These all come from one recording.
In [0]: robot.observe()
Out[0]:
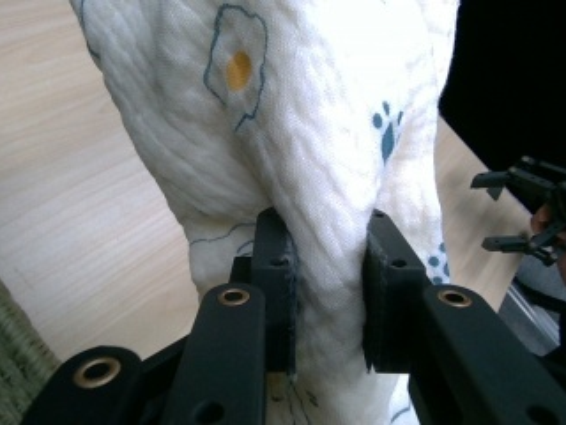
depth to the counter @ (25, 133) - 299 millimeters
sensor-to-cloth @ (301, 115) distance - 83 millimeters
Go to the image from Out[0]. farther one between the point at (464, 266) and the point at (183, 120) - The point at (464, 266)
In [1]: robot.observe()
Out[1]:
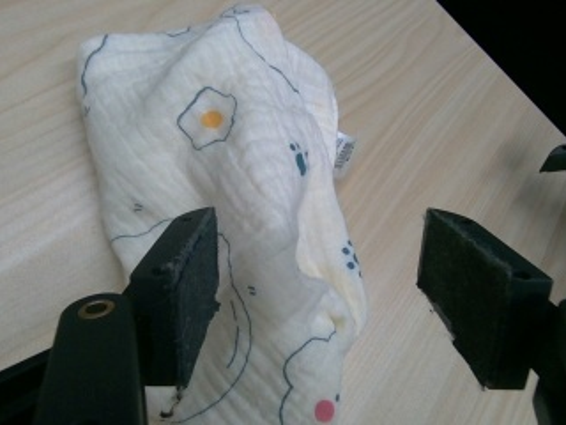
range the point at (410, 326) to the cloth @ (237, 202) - 130 millimeters
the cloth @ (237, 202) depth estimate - 144 millimeters
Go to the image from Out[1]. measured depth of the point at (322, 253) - 164 millimeters
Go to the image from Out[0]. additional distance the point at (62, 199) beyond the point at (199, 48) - 204 millimeters
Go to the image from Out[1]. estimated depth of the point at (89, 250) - 164 millimeters
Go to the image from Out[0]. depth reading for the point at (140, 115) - 100 millimeters
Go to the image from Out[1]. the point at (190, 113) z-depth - 159 millimeters
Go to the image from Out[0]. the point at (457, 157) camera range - 537 millimeters
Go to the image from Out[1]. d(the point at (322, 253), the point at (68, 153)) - 124 millimeters
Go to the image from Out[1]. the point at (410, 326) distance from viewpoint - 212 millimeters
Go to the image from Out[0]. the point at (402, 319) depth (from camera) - 78 millimeters
